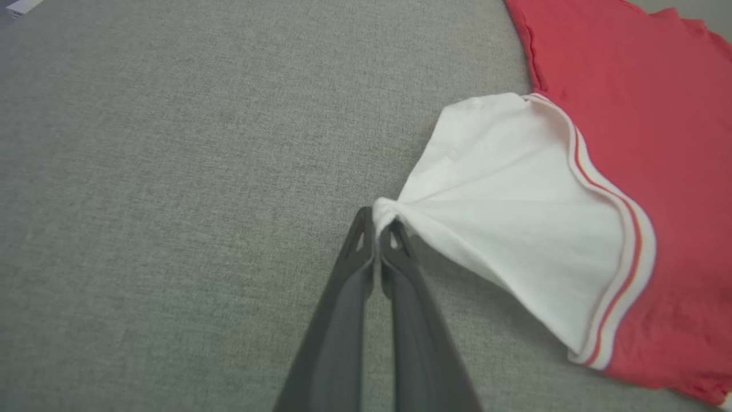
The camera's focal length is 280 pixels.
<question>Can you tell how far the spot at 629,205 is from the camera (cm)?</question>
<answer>Approximately 14.2 centimeters.</answer>
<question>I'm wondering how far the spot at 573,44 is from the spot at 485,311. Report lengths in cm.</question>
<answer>Straight line: 23.6 centimeters.</answer>
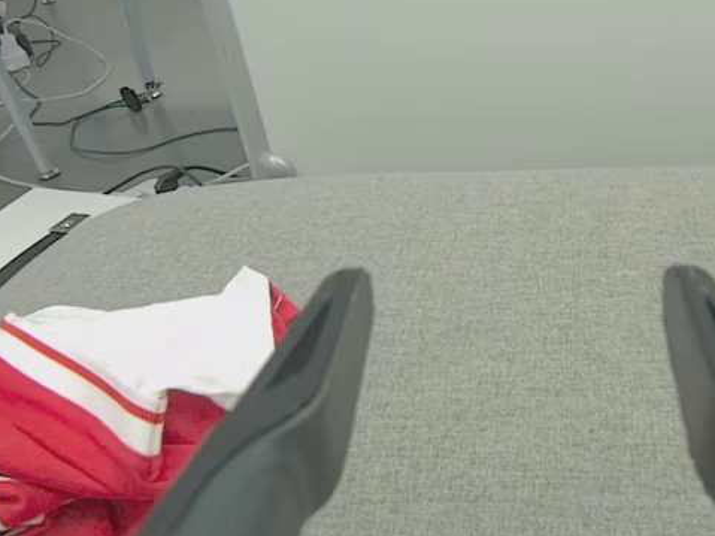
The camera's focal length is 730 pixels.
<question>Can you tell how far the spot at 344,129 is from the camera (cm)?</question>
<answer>Approximately 74.8 centimeters.</answer>
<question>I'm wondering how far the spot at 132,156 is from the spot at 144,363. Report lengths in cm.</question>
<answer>Straight line: 125.6 centimeters.</answer>
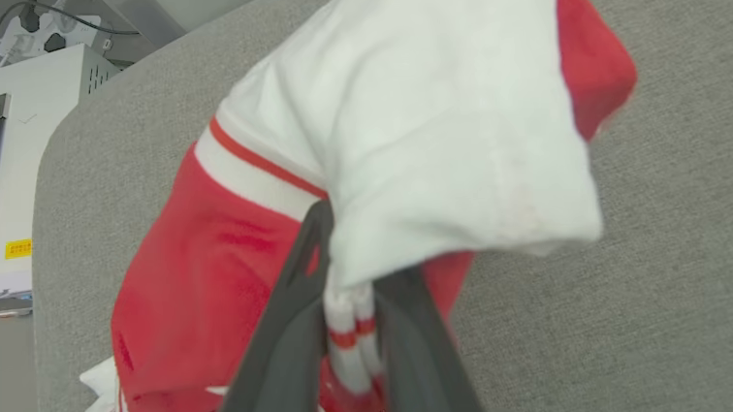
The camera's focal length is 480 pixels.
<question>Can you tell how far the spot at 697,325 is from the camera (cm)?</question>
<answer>Approximately 20.7 centimeters.</answer>
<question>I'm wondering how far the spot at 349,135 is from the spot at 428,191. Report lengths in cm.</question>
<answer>Straight line: 1.9 centimeters.</answer>
